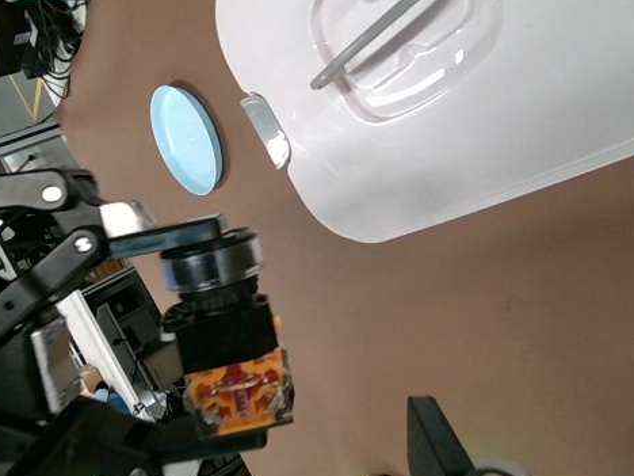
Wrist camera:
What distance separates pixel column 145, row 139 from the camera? 0.970 metres.
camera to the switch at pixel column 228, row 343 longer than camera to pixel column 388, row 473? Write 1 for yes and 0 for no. 0
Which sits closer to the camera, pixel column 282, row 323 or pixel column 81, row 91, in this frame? Pixel column 282, row 323.
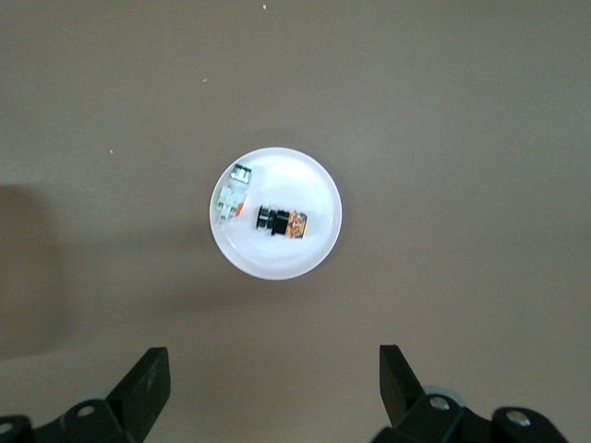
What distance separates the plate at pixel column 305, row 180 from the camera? 0.509 metres.
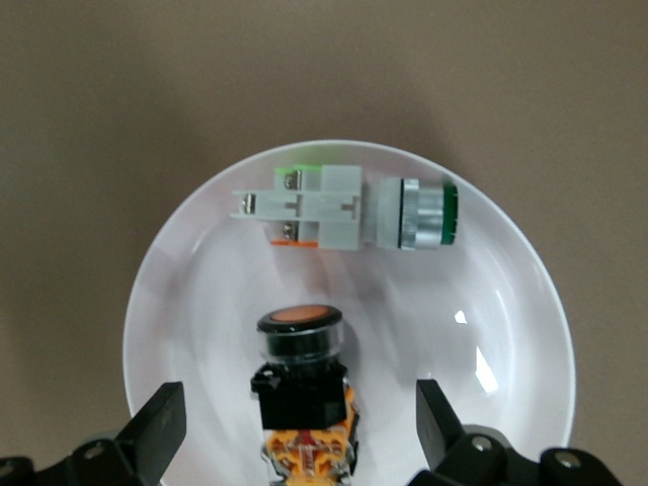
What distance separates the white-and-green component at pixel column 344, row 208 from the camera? 0.139 metres.
